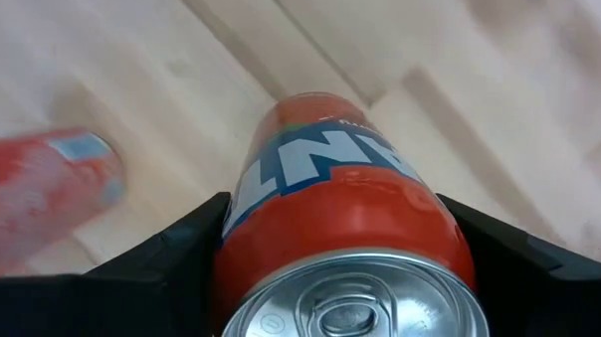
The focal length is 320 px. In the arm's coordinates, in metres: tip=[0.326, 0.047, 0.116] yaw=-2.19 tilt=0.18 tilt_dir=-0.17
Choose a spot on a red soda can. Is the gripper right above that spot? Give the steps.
Red soda can: at (336, 209)
Spot straight below the gripper: (340, 209)
Offset right in the picture ≈ -0.001 m
Offset up in the picture ≈ 0.019 m
Picture right, in the arm's axes = (cos(yaw), sin(yaw)) = (cos(-2.19), sin(-2.19)) = (-0.580, -0.814)
Picture up, in the arm's axes = (-sin(yaw), cos(yaw)) = (0.814, -0.580)
Move = offset right × picture right + offset up × picture up = -0.001 × (-0.580, -0.814) + 0.019 × (0.814, -0.580) = (0.016, -0.010) m
New position = tip + move = (0.326, 0.047) + (0.016, -0.010) = (0.342, 0.037) m
Length of the move = √(0.016² + (-0.010)²) = 0.019 m
Lined up (within 0.02 m)? 0.019 < 0.02, so yes
